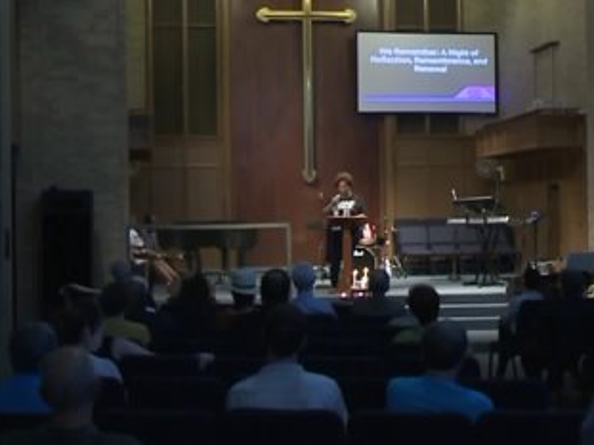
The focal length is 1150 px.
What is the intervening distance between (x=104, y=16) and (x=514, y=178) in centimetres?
693

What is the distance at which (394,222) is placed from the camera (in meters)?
16.9

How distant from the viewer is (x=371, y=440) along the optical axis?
11.7 feet

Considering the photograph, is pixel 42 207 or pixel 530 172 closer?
pixel 42 207

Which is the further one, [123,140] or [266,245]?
[266,245]

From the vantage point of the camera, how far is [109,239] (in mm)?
13463

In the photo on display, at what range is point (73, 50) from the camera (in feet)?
44.6

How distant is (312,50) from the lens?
17894 mm

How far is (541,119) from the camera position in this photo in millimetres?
14927

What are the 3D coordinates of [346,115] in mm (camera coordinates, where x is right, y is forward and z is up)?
(785, 18146, 1687)

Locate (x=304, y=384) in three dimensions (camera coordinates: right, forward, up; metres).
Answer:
(0.03, 3.96, -0.56)

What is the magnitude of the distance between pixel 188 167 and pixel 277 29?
8.43 ft

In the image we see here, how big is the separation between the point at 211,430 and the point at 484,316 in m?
9.00

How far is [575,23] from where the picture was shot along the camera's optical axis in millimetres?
15244

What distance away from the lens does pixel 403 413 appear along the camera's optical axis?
142 inches

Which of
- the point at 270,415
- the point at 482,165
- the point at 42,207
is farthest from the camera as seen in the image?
the point at 482,165

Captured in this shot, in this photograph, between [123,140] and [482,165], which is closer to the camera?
[123,140]

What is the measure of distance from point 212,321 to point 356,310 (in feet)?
3.82

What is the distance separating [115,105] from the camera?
44.6ft

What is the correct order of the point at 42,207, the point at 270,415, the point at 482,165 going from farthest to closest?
the point at 482,165, the point at 42,207, the point at 270,415

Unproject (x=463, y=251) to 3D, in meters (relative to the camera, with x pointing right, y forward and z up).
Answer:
(2.18, 15.07, -0.38)

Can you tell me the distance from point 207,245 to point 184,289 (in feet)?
23.6

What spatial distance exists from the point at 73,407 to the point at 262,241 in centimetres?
1449
